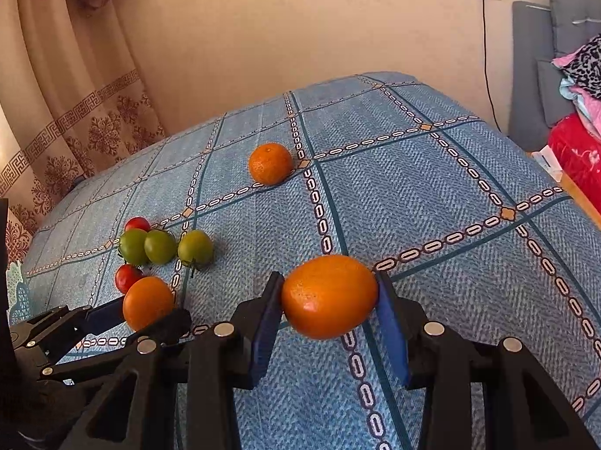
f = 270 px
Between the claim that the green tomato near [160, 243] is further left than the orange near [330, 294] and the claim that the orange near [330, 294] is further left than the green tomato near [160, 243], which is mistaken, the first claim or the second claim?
The second claim
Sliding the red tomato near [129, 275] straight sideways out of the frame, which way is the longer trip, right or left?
Right
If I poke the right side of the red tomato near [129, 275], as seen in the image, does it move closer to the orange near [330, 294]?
No
